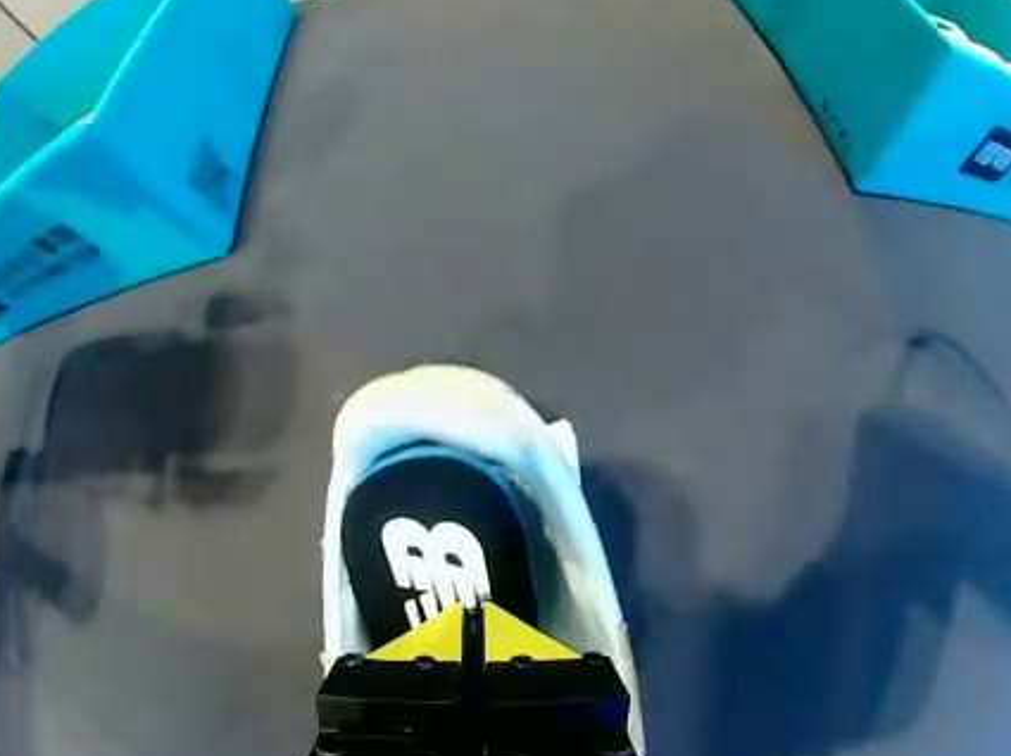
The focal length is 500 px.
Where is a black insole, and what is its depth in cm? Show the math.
Pixel: (434, 533)
Endpoints: (343, 557), (525, 532)
Apparent size = sqrt((525 - 343)^2 + (557 - 532)^2) = 184 px
True size ≈ 5.5 cm
Depth = focal length * true size / apparent size = 500 * 5.5 / 184 = 14.9 cm
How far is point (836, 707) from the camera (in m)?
0.18
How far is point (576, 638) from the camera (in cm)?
14.0
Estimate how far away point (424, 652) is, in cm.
9.0
